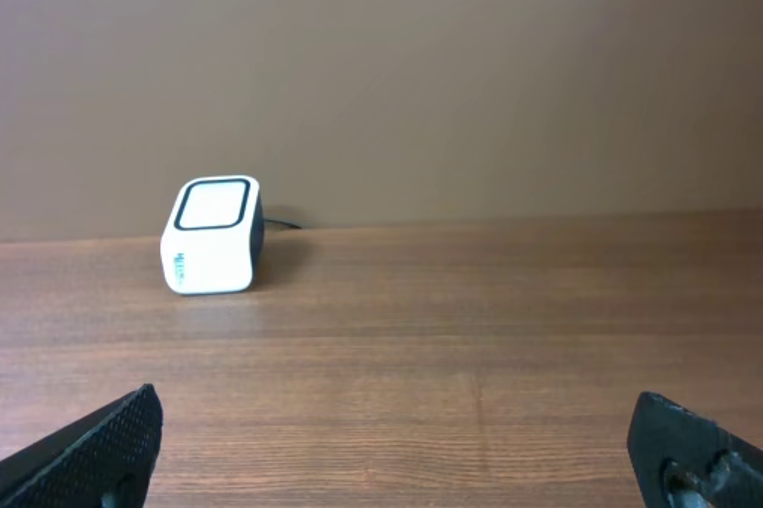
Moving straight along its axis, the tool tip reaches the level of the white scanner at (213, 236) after 14.3in.
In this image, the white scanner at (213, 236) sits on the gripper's left.
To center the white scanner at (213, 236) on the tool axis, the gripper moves 7.2in to the left and 5.0in down.
